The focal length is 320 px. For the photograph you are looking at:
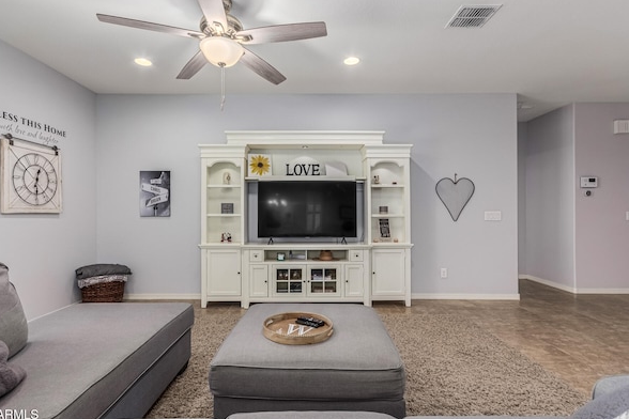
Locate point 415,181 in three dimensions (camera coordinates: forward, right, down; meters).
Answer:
(4.22, 1.32, -0.37)

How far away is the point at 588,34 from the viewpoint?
2846 mm

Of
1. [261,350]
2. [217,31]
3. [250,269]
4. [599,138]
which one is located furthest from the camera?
[599,138]

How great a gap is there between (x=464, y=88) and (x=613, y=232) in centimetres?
303

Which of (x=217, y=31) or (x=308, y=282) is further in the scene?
(x=308, y=282)

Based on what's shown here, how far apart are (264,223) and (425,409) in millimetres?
2638

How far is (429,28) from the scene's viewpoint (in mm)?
2681

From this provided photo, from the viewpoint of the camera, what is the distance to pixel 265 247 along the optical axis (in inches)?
148

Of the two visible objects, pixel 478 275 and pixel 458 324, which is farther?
pixel 478 275

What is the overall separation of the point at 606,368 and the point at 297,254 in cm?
293

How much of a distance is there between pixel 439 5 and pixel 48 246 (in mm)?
4322

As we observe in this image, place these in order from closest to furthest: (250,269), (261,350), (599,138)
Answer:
(261,350) < (250,269) < (599,138)

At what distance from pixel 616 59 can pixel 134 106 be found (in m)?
5.50

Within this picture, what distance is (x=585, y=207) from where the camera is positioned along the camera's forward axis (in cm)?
463

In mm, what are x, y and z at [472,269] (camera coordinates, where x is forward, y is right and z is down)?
(4222, 2043, 785)

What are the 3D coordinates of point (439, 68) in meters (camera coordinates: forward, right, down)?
(3.47, 1.34, -1.52)

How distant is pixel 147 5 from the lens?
2328mm

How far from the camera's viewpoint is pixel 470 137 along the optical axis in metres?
4.24

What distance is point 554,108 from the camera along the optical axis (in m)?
4.89

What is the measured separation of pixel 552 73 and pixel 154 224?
5077 millimetres

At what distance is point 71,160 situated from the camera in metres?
3.66

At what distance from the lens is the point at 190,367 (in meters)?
2.26

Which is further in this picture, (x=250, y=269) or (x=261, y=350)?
(x=250, y=269)
